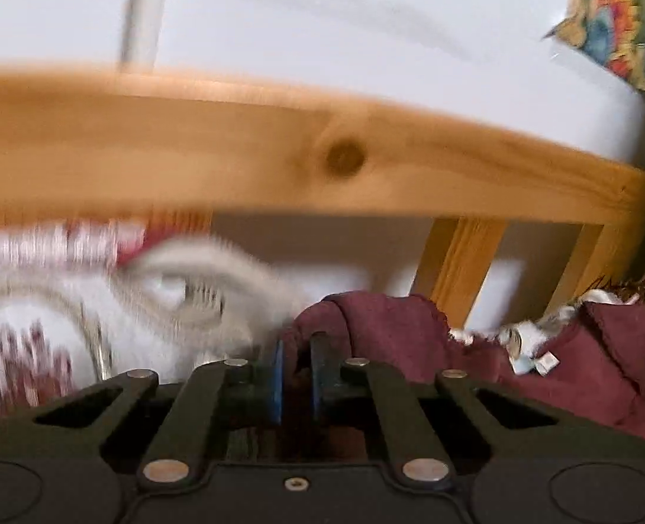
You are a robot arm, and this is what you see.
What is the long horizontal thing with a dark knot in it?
It is a wooden rail, which looks like part of a bed frame.

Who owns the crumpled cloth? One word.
Unknown

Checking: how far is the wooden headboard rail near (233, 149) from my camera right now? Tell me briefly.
Close to 0.177 m.

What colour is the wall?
White

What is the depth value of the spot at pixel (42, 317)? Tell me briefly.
Depth: 0.125 m.

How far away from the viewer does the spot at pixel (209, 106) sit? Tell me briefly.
Depth: 0.165 m.

